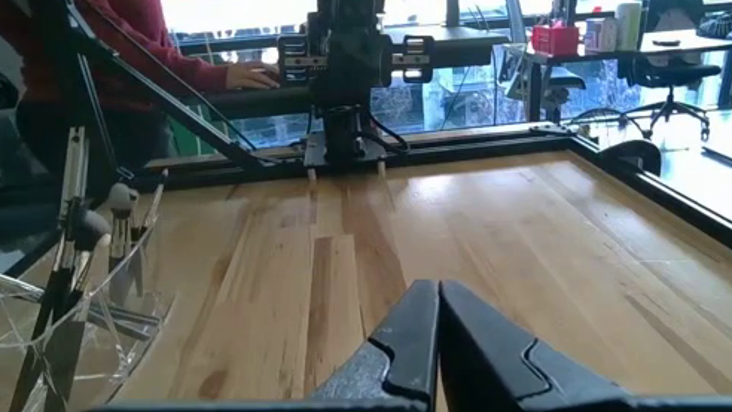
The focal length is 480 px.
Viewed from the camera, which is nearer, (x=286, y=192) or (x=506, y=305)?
(x=506, y=305)

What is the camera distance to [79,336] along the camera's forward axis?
32.6 cm

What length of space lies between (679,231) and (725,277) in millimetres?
92

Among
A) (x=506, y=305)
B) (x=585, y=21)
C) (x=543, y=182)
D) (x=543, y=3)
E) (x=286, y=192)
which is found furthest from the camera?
(x=543, y=3)

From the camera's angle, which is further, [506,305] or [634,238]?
[634,238]

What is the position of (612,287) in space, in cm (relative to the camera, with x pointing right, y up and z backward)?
(21.7, -7.2, -41.0)

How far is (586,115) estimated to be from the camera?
10.276 feet

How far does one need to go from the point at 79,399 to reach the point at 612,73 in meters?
3.42

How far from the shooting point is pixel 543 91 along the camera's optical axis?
2.69m

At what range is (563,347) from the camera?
348 mm

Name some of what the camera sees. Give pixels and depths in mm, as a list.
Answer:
- holder (57, 329): 309 mm

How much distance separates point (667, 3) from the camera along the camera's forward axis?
280.3cm

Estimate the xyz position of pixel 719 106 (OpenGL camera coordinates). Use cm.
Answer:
(279.8, 79.2, -364.4)

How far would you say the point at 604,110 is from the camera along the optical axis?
317.2cm

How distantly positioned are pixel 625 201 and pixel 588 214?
6.5 centimetres

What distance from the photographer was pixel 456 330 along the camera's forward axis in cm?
8.4

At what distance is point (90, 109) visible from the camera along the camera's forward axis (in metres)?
0.72

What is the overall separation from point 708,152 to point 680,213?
11.232 ft
